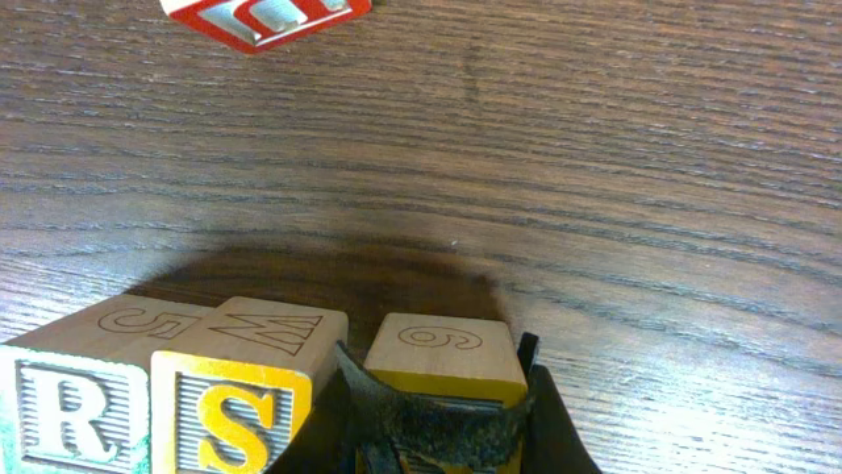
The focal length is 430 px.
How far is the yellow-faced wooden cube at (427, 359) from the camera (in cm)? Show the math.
Real span ≈ 2.9 cm
Edge pixels: (368, 354), (520, 368)
Apparent span = √((520 - 368)² + (368 - 354)²) = 153 px
Depth = focal length × real span / apparent span = 430 × 2.9 / 153 = 8.2 cm
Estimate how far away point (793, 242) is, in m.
0.10
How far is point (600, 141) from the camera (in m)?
0.10
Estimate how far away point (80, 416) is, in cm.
8.3
